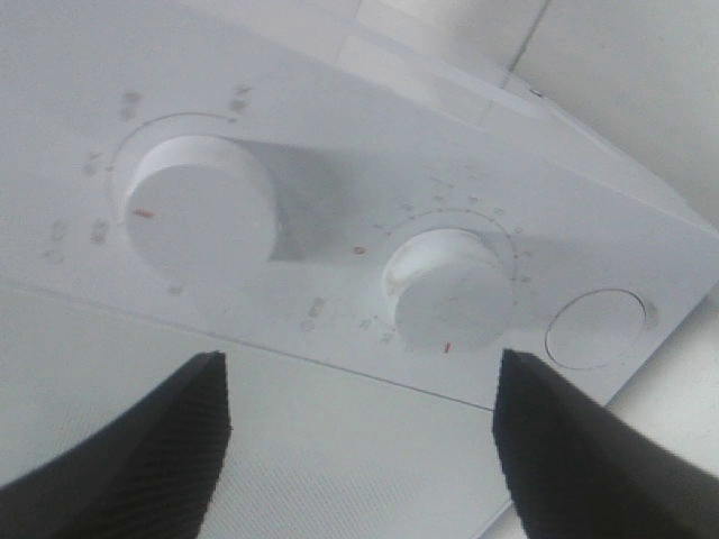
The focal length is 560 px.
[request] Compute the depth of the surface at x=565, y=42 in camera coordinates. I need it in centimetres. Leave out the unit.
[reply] 33.8
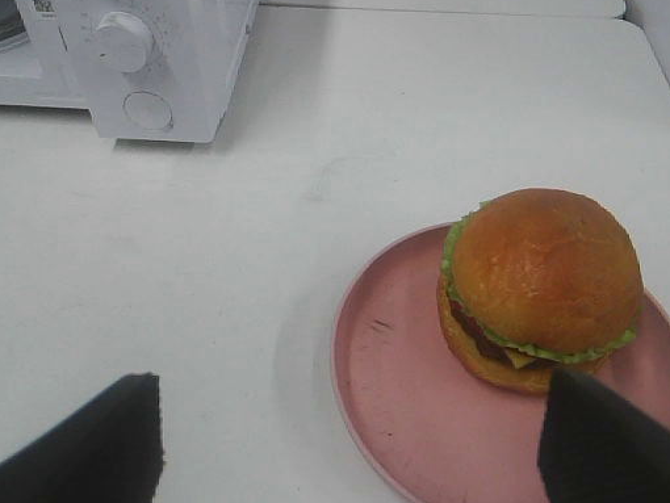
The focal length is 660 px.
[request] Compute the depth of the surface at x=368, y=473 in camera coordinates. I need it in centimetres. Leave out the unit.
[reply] 35.4
